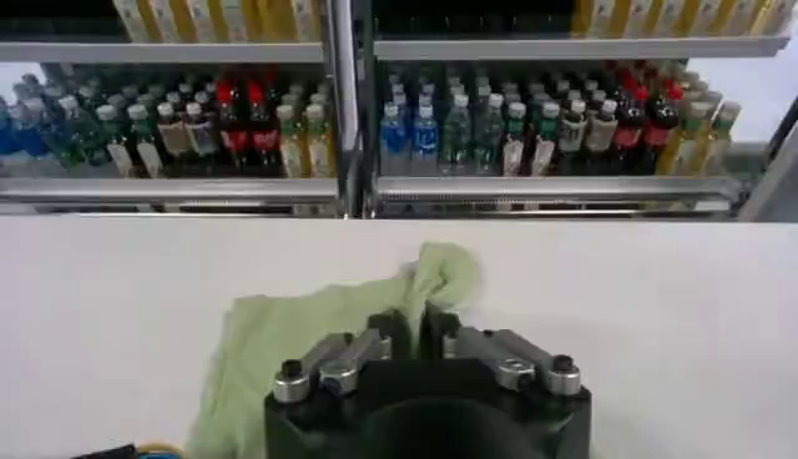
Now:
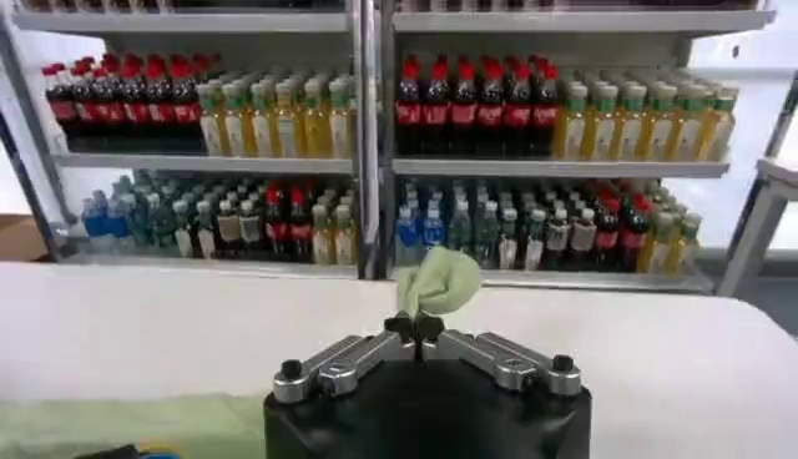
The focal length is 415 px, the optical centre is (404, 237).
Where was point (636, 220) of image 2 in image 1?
[665, 112]
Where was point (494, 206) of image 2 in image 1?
[498, 100]
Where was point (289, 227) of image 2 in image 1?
[250, 134]
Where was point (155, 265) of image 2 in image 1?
[88, 188]
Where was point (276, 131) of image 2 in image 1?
[217, 4]
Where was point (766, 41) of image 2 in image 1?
out of view
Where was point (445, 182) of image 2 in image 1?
[437, 71]
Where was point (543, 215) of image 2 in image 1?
[555, 109]
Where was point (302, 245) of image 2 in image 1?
[268, 155]
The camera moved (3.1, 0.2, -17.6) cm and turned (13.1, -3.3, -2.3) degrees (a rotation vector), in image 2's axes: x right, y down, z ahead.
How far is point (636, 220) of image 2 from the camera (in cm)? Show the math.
In image 1: (665, 112)
Lens distortion: small
Without the rotation = (665, 112) rotated by (-13.1, 3.3, 2.3) degrees = (692, 219)
Shift in x = 692 - 636 = 56 px
Pixels from centre = 692 - 404 = 288 px
Depth = (focal length * move right - pixels from centre * move ahead) / shift = (415 * 3.1 - 288 * (-17.6)) / 56 = (1286.5 - (-5068.8)) / 56 = 6355.3 / 56 = 113.5 cm
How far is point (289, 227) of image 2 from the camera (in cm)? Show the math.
In image 1: (250, 134)
Lens distortion: small
Without the rotation = (250, 134) rotated by (-13.1, 3.3, 2.3) degrees = (283, 227)
Shift in x = 283 - 289 = -6 px, too small to triangulate
Estimated depth ≈ 124.2 cm
